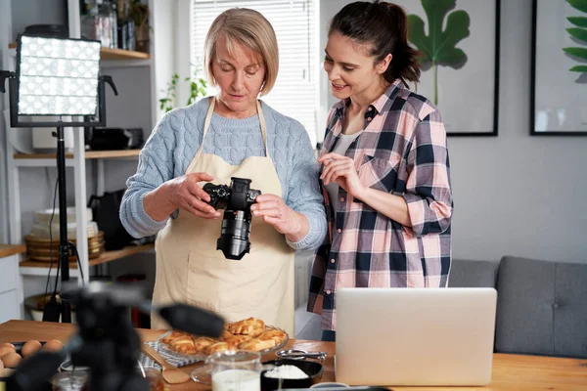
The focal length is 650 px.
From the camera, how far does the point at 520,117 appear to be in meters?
2.96

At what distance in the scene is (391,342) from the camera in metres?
1.23

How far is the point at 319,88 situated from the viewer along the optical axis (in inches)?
133

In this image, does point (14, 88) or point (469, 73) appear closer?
point (14, 88)

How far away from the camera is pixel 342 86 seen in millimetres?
1775

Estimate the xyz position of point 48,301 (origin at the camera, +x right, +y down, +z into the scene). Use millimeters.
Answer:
(-970, 420, 2568)

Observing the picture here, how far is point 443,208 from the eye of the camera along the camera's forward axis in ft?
5.54

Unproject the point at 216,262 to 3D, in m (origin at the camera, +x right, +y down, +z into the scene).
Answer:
(-0.20, 0.17, 1.68)

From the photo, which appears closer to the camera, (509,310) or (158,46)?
(509,310)

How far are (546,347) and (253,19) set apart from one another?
6.20 feet

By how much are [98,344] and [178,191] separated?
2.62 ft

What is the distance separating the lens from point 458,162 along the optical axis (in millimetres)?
3068

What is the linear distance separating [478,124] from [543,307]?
2.86 ft

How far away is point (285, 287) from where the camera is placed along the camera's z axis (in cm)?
178

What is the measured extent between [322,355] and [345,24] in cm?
87

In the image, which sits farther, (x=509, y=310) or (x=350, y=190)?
(x=509, y=310)

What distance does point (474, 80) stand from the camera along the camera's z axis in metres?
3.02

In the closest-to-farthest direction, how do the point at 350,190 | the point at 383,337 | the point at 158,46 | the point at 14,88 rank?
the point at 383,337, the point at 350,190, the point at 14,88, the point at 158,46

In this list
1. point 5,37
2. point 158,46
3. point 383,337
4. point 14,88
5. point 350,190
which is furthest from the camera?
point 158,46

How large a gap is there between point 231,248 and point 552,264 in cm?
186

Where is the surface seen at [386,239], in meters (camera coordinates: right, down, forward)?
(0.25, 0.12, 1.75)

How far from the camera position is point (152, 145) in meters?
1.70

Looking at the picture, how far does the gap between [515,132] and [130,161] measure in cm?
199
